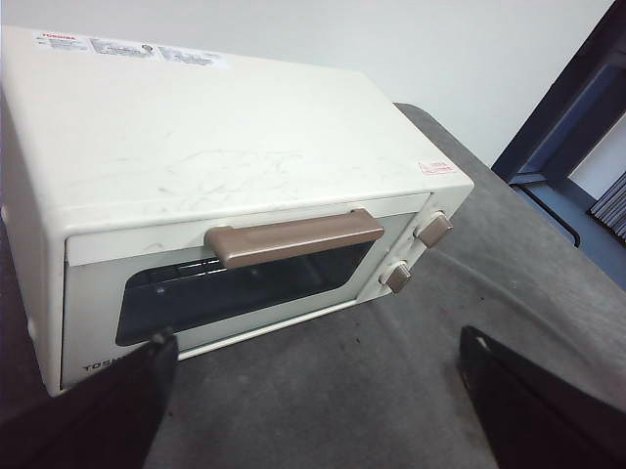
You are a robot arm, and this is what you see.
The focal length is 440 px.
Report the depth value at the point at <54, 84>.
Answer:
Roughly 0.281 metres from the viewpoint.
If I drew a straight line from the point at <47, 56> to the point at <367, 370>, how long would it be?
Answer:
Looks like 0.397 metres.
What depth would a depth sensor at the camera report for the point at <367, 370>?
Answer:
Looks like 0.479 metres.
